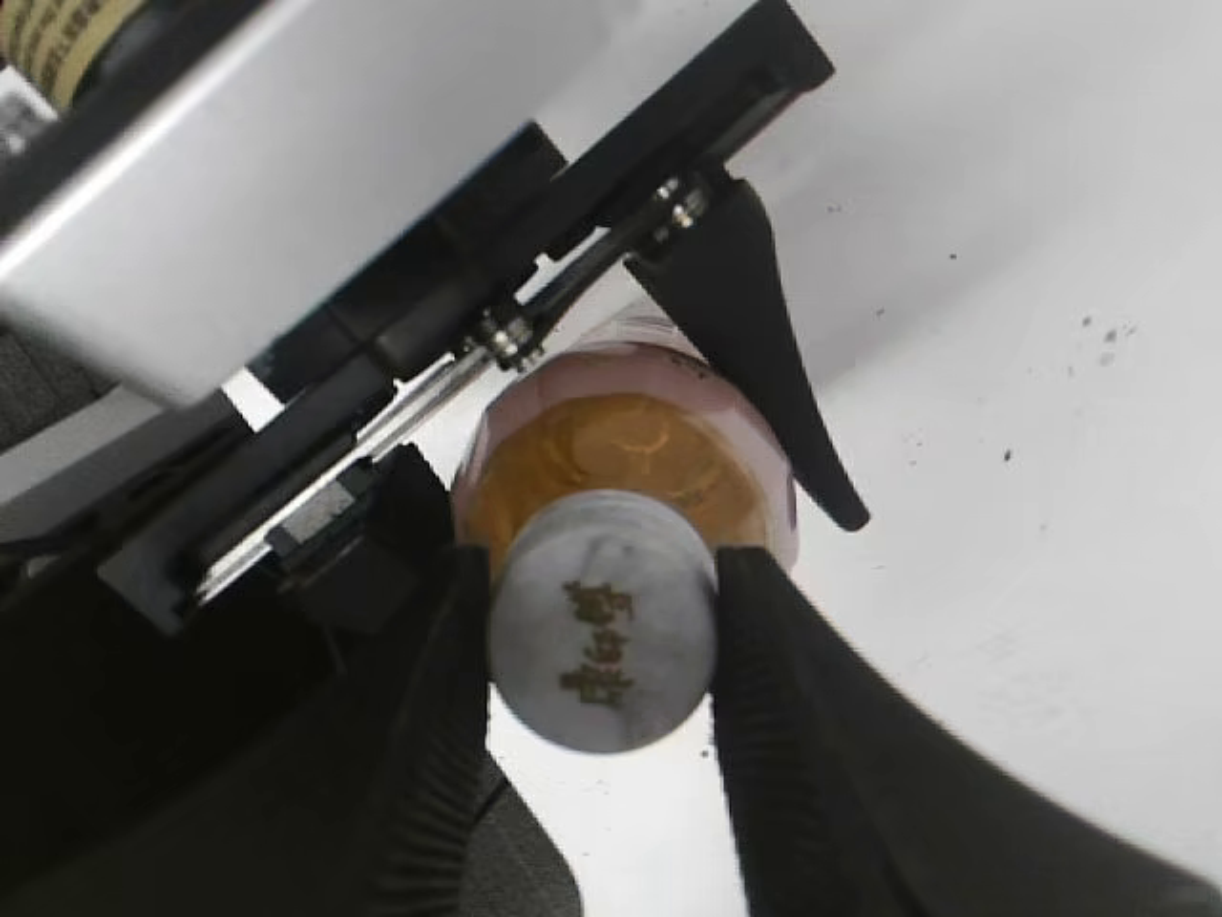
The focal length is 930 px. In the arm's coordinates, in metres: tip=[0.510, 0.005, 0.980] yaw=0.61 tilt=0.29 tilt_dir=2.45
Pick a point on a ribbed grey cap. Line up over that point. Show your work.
Ribbed grey cap: pixel (602, 648)
Where the gripper would land: (606, 619)
Error right in the picture ≈ 0.000 m
Error up in the picture ≈ -0.001 m
Picture right, in the arm's axes = (cos(yaw), sin(yaw)) = (cos(0.61), sin(0.61)) = (0.820, 0.573)
Picture up, in the arm's axes = (-sin(yaw), cos(yaw)) = (-0.573, 0.820)
Move = error right × picture right + error up × picture up = 0.000 × (0.820, 0.573) + (-0.001) × (-0.573, 0.820) = (0.001, -0.001) m
New position = tip + move = (0.510, 0.005) + (0.001, -0.001) = (0.511, 0.004) m
Distance to move = √(0.001² + (-0.001)²) = 0.001 m
Lined up before moving (within 0.02 m)? 0.001 < 0.02, so yes
